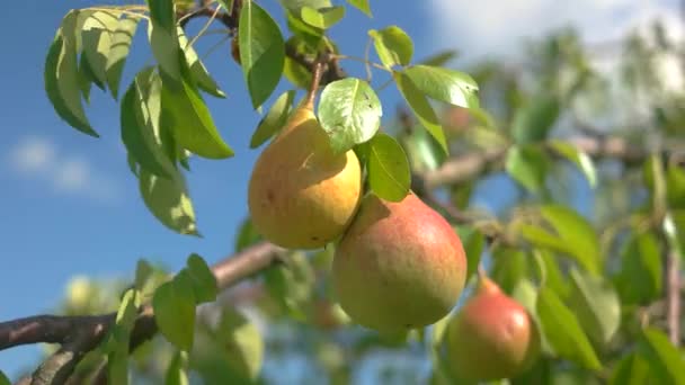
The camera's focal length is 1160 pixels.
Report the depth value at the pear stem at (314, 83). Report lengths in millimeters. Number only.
641

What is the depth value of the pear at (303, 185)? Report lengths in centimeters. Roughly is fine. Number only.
58

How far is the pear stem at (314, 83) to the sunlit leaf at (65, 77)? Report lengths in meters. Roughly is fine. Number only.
0.13

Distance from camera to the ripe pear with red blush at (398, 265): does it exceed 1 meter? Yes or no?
No.

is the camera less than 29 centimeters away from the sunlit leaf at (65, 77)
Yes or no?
No.

